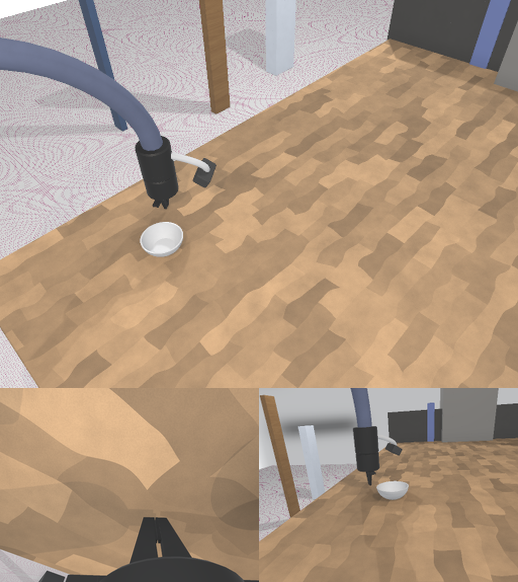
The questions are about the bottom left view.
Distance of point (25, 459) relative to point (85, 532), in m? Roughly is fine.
0.08 m
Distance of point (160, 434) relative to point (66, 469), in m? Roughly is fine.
0.07 m
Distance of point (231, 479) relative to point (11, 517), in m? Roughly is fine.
0.18 m
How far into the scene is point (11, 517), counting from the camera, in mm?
141 mm
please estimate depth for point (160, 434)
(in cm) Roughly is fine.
10 cm
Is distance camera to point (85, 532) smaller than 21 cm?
Yep
